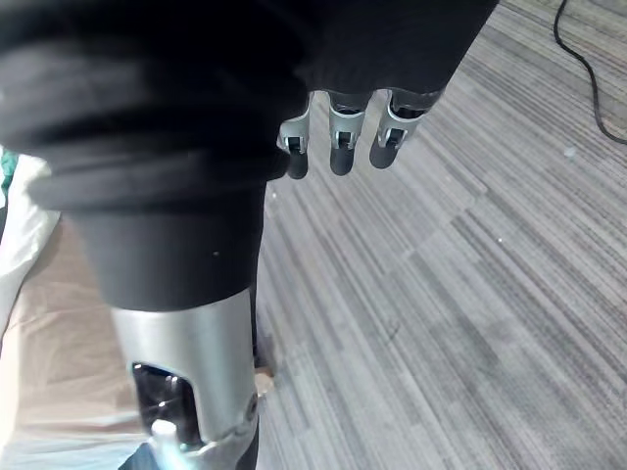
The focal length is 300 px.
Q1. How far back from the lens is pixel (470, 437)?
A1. 56.1 cm.

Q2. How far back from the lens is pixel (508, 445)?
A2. 51.8 cm.

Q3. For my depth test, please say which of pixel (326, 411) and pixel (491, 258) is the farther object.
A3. Pixel (326, 411).

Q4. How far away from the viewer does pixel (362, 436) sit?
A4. 71.4 cm.

